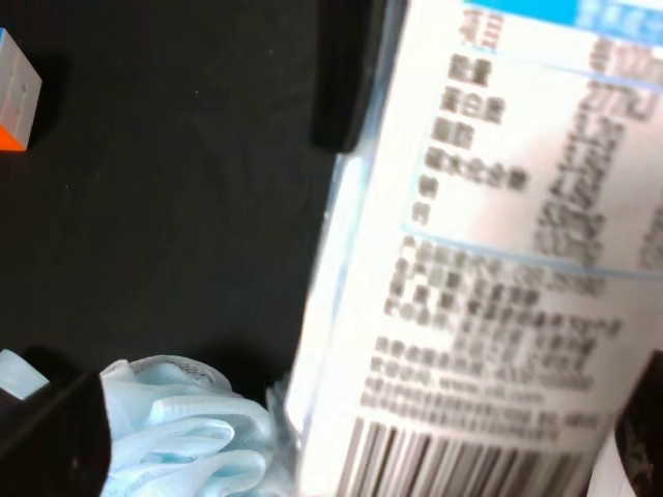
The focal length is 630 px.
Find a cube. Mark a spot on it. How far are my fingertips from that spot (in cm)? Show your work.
Where the fingertips would meet: pixel (354, 405), depth ≈ 12.4 cm
Cube: pixel (16, 105), depth ≈ 40.0 cm
Forward = object depth - fingertip depth = 40.0 - 12.4 = 27.6 cm
Right of the fingertips ≈ -20.6 cm
Down from the fingertips ≈ -12.3 cm
Total distance = √(forward² + right² + down²) = √(27.6² + (-20.6)² + (-12.3)²) = 36.6 cm
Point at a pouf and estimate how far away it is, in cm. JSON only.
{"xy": [186, 434], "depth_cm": 26.9}
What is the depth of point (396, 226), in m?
0.06
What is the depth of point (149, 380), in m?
0.28
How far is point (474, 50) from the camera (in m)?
0.06
